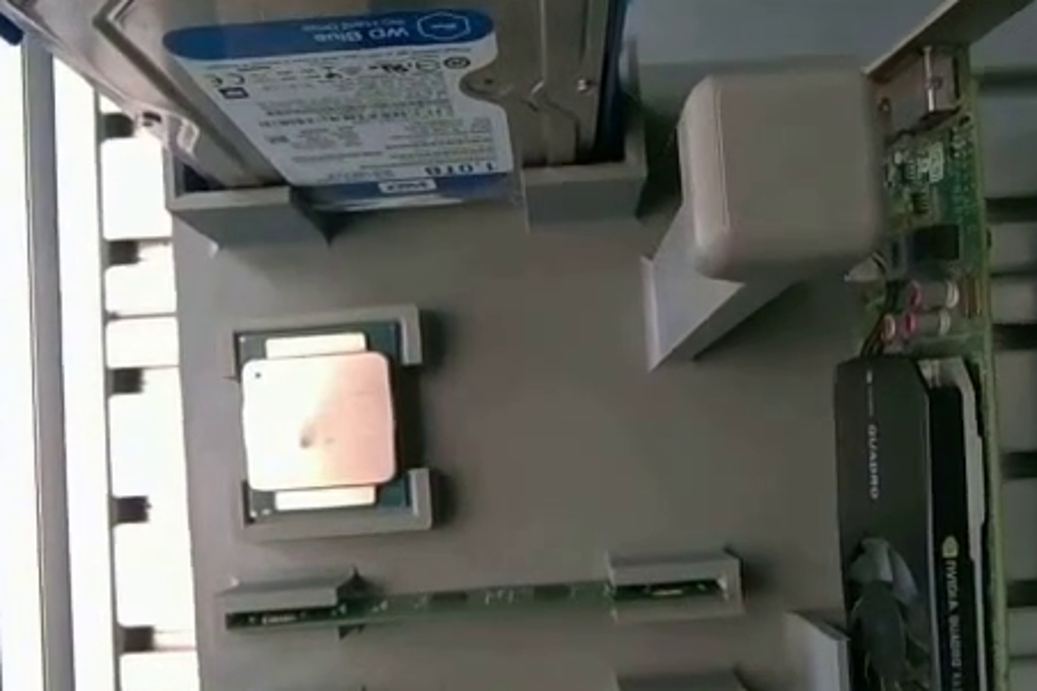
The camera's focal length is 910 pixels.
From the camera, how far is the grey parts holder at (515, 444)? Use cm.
26.9 centimetres
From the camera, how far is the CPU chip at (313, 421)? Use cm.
25.6 centimetres
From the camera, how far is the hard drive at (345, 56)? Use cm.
16.8 centimetres
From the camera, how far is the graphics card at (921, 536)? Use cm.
20.0 centimetres
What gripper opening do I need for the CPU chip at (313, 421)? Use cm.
4.3 centimetres
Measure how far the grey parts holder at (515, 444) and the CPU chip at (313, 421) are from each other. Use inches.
2.3 inches
